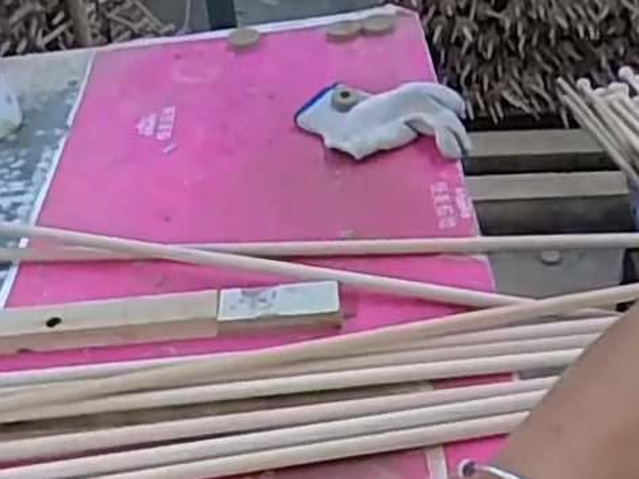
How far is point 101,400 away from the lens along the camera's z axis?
20.85 inches

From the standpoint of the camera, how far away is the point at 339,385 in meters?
0.521

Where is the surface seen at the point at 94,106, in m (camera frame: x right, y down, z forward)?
(-0.224, -0.132, 0.850)

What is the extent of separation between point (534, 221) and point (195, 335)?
3.720 feet

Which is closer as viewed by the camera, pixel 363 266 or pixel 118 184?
pixel 363 266

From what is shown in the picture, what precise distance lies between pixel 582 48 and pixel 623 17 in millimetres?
92

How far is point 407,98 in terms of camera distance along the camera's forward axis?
73.2 cm

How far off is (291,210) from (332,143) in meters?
0.084

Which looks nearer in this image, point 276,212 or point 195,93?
point 276,212

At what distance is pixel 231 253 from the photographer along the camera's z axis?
614 millimetres

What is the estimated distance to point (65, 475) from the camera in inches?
19.35

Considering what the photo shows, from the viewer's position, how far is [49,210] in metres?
0.724

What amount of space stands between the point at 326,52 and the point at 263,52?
0.068 meters

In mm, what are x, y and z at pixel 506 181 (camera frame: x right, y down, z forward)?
(340, -105, 1560)

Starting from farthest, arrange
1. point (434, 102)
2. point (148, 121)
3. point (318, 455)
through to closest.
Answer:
point (148, 121) > point (434, 102) > point (318, 455)

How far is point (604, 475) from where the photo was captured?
0.949ft

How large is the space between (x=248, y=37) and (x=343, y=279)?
41.1 cm

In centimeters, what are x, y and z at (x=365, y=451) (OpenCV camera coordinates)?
(2.6, 11.9, 48.6)

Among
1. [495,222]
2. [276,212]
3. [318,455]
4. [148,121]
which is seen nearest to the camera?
[318,455]

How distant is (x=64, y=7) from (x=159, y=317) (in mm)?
1153

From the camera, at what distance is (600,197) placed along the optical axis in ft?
5.106

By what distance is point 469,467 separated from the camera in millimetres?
301

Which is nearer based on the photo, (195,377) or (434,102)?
(195,377)
